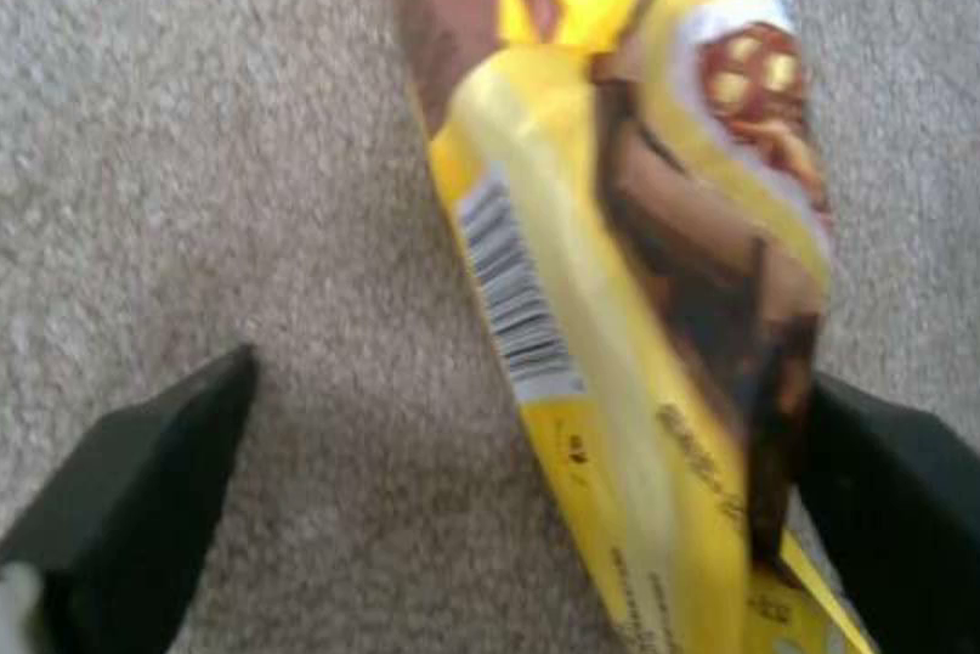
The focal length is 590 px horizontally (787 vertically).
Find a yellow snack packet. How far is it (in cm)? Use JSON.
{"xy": [611, 83], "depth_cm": 10.0}
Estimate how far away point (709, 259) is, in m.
0.09
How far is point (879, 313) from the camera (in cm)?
15.3
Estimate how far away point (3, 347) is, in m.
0.11
